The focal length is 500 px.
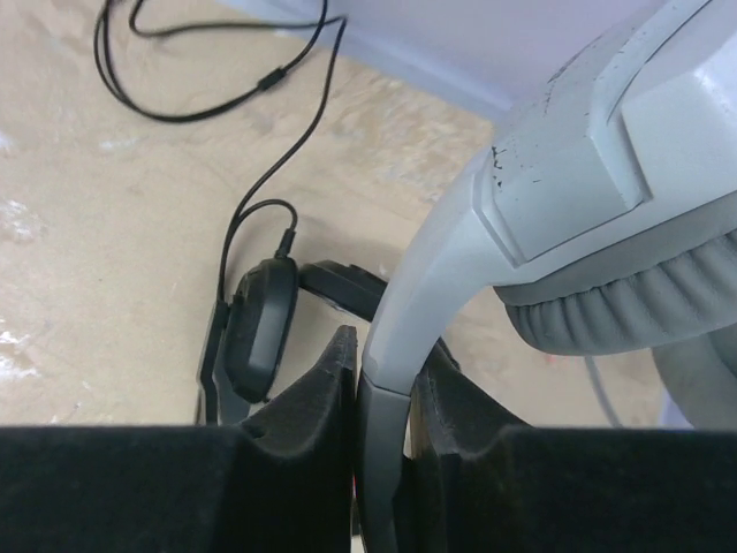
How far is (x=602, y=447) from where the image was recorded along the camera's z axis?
3.2cm

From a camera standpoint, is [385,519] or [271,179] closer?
[385,519]

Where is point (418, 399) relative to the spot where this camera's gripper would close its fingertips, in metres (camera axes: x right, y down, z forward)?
(0.004, 0.005, -0.057)

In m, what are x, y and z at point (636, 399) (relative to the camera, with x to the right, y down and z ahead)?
(0.240, 0.110, 0.433)

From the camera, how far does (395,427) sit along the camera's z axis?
0.105m

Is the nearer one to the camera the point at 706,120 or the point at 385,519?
the point at 706,120

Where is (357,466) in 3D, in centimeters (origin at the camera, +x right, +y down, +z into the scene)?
(-0.2, 4.0, 10.5)

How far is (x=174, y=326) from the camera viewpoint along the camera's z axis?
0.330m

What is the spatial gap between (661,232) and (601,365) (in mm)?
381

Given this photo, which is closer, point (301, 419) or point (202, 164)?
point (301, 419)

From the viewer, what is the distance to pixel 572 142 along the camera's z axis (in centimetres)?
8.1

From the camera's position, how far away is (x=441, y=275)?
0.096 metres

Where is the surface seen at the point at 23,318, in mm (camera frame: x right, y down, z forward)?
(-207, 25, 307)

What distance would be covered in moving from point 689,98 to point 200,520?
0.084 metres

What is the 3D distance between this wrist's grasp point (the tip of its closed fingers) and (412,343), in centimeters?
4.8

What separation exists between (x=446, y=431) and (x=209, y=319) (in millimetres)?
289

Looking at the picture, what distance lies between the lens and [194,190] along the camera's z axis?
1.109 feet

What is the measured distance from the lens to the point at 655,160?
7.9 centimetres

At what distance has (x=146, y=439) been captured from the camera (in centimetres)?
3.4

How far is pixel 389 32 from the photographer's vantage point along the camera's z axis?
0.365 meters

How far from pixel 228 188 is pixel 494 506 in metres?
0.332

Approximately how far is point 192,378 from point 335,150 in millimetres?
186

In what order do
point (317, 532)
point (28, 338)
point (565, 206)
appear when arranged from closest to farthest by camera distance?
point (317, 532) → point (565, 206) → point (28, 338)

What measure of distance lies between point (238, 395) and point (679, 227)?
0.263 metres

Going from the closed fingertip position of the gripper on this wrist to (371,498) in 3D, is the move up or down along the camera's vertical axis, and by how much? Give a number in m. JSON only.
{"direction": "down", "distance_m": 0.029}

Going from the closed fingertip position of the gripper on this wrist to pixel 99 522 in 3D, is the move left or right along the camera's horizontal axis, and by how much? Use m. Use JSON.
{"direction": "left", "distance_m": 0.022}

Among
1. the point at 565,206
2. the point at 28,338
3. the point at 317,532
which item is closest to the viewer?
the point at 317,532
